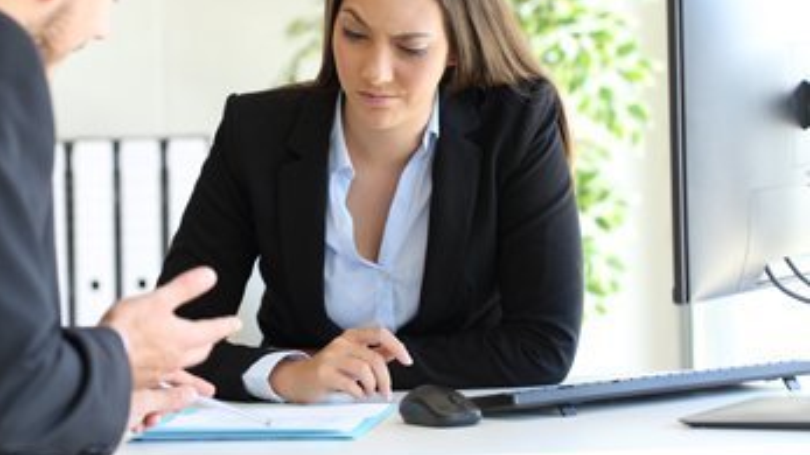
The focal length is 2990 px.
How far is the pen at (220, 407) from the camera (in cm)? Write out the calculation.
Opposite edges: (162, 413), (265, 424)
True size parallel to the image plane ≈ 8.6 cm
Size in the image = √((265 - 162)² + (424 - 413)²) = 104 px
Distance = focal length × true size / size in the image = 2990 × 8.6 / 104 = 247.2 cm
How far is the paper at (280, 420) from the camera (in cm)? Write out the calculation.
Opposite edges: (133, 440), (394, 407)
True size parallel to the image plane ≈ 21.1 cm
Size in the image = √((394 - 133)² + (440 - 407)²) = 263 px
Distance = focal length × true size / size in the image = 2990 × 21.1 / 263 = 239.9 cm
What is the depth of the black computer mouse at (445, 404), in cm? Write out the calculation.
Opposite edges: (398, 411), (481, 411)
True size parallel to the image plane ≈ 6.7 cm
Size in the image = 481 - 398 = 83 px
Distance = focal length × true size / size in the image = 2990 × 6.7 / 83 = 241.4 cm
